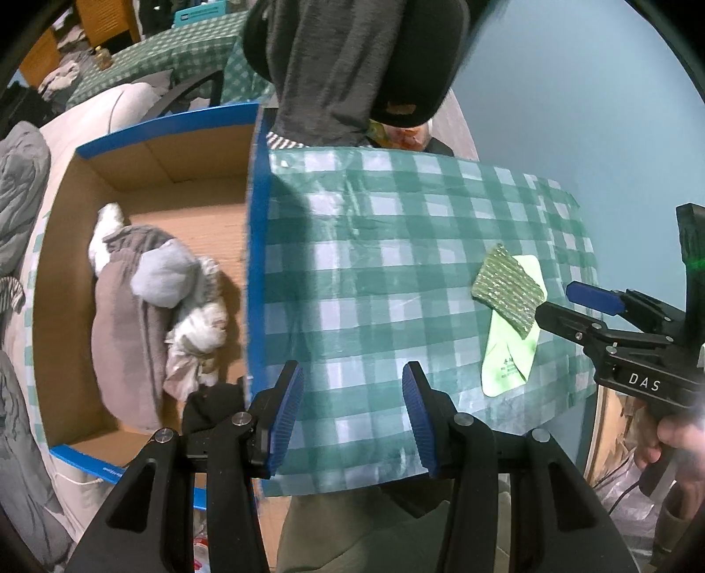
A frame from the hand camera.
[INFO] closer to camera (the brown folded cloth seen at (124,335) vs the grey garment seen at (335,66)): The brown folded cloth.
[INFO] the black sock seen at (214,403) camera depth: 19.4 centimeters.
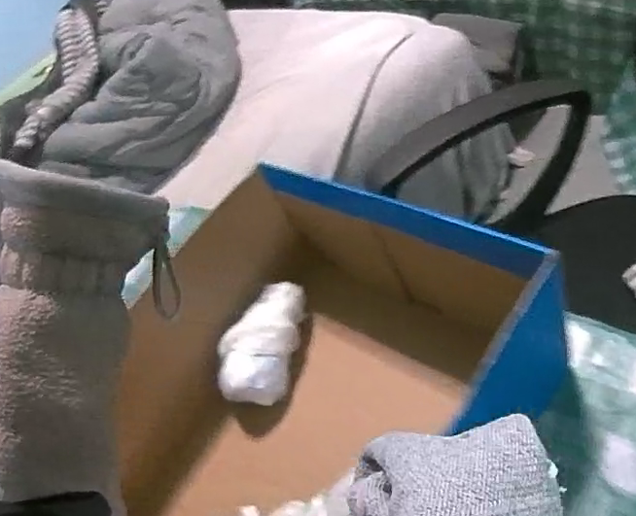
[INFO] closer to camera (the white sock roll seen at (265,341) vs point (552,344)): Point (552,344).
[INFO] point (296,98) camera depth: 117.6 centimeters.
